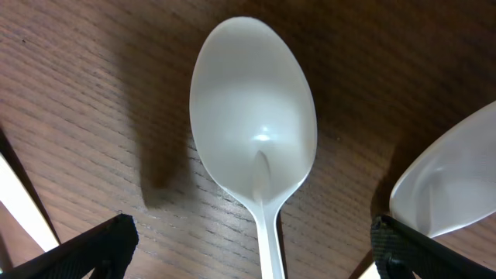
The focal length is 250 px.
the white spoon at <253, 122> from gripper fingertips: 42 mm
